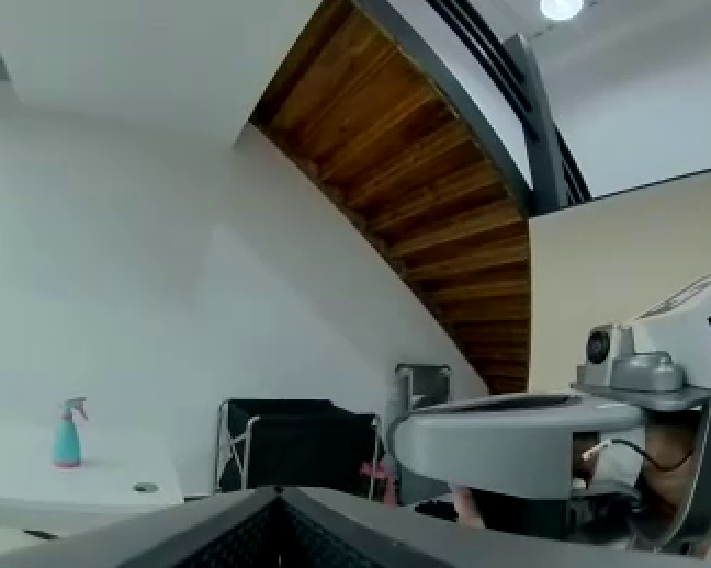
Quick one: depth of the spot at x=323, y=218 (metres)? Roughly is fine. The depth is 2.44 m.
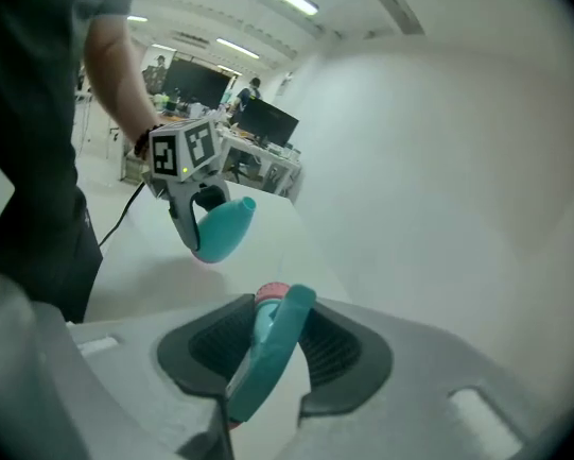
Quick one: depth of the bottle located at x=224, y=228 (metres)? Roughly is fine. The depth is 0.23 m.
